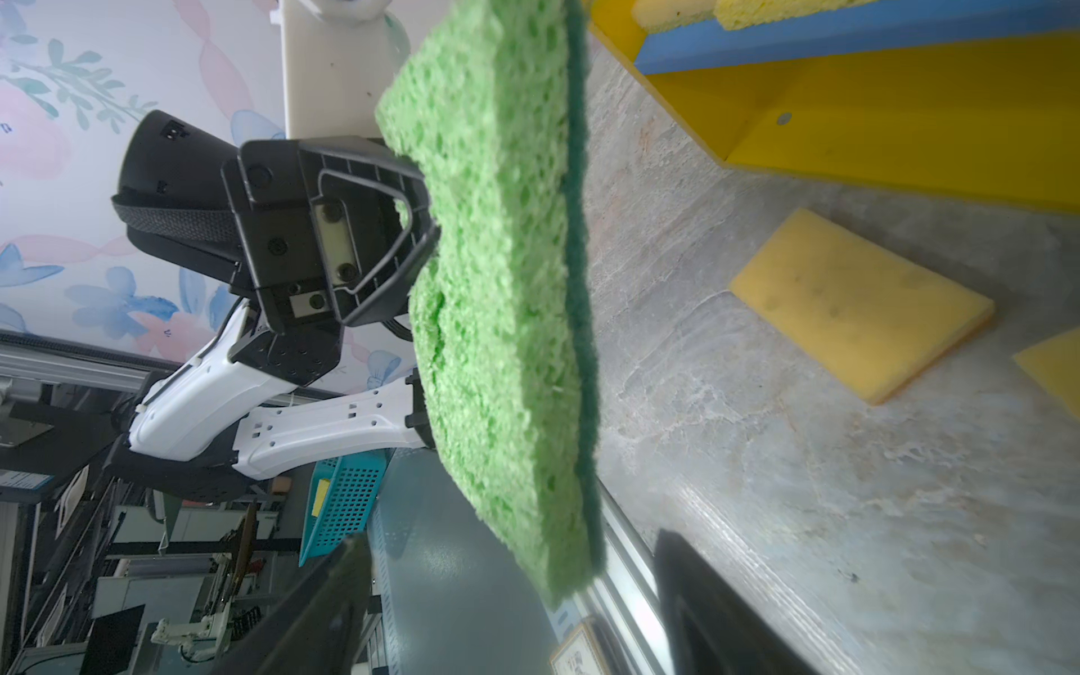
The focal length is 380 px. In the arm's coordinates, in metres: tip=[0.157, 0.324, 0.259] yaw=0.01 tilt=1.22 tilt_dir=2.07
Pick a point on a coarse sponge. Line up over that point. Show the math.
Coarse sponge: pixel (875, 315)
Where the gripper would land: (829, 557)
Error right in the picture ≈ 0.071 m
Error up in the picture ≈ 0.116 m
Picture right, in the arm's axes = (cos(yaw), sin(yaw)) = (cos(0.01), sin(0.01)) = (1.000, 0.010)
Picture up, in the arm's axes = (-sin(yaw), cos(yaw)) = (-0.010, 1.000)
Move = error right × picture right + error up × picture up = 0.071 × (1.000, 0.010) + 0.116 × (-0.010, 1.000) = (0.070, 0.117) m
Goal = tip + move = (0.157, 0.324) + (0.070, 0.117) = (0.227, 0.441) m
Distance to move = √(0.070² + 0.117²) = 0.136 m
Lined up before the move (within 0.02 m)? 0.136 ≥ 0.02, so no
